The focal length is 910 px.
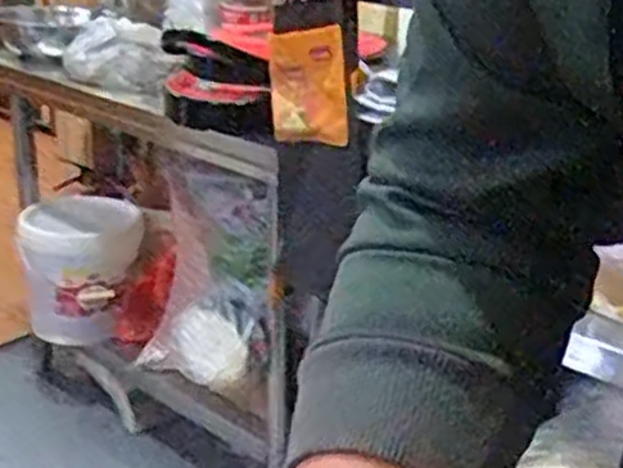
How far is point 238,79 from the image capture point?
1576mm

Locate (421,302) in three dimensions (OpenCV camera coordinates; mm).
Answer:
(45, 28, 366)

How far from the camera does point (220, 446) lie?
6.676 ft

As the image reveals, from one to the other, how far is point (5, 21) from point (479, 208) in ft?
6.148

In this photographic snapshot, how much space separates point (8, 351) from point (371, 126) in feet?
5.717

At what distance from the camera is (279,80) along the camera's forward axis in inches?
51.81

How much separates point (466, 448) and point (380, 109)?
0.983 m

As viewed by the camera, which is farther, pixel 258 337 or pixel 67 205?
pixel 67 205

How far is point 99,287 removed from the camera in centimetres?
208.7

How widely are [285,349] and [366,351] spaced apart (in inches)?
48.93

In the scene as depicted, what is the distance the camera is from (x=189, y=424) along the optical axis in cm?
210.9

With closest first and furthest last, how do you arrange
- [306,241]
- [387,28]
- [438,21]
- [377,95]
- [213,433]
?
[438,21]
[377,95]
[306,241]
[387,28]
[213,433]

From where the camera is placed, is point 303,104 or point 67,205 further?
point 67,205

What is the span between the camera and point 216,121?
4.727 ft

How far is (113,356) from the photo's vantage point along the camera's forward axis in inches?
84.31

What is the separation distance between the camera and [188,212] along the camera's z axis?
2.116m

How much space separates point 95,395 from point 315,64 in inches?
53.25

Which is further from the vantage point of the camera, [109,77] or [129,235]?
[129,235]

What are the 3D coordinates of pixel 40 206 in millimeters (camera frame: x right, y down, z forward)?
(-649, -68, 2228)

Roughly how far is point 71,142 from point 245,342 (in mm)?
1014

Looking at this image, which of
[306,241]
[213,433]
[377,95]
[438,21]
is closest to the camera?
[438,21]

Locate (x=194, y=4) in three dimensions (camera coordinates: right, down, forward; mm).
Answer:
(-257, -506, 2001)

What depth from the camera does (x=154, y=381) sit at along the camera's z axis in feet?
6.934
